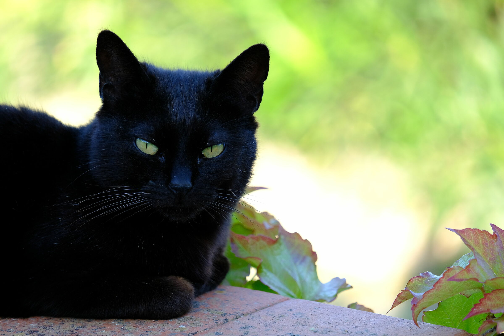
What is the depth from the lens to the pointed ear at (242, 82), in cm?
260.0
